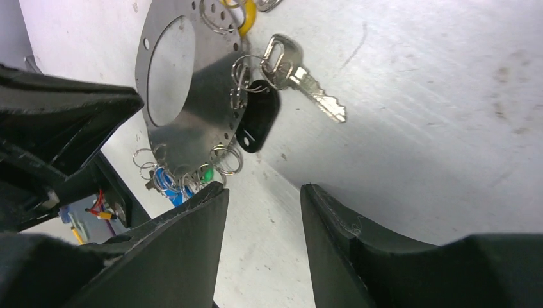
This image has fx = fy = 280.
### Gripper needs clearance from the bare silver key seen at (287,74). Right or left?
left

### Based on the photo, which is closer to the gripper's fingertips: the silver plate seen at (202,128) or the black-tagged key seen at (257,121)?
the black-tagged key

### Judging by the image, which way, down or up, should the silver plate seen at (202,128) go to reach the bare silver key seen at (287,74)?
up

